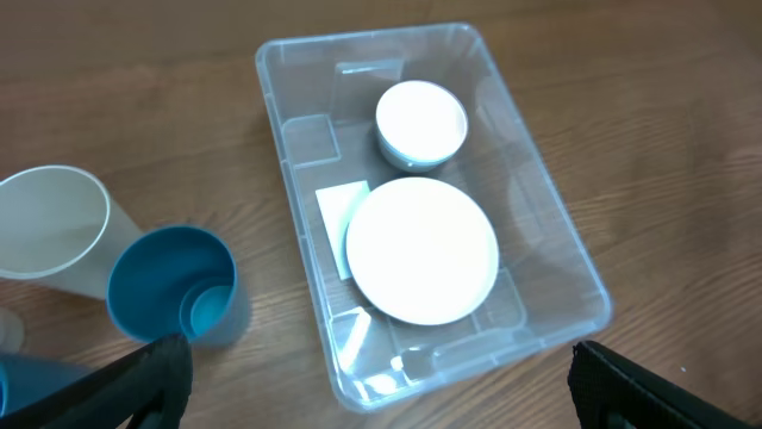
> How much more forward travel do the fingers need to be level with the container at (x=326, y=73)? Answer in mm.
It's 434 millimeters.
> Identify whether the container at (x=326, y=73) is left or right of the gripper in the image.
Confirmed: left.
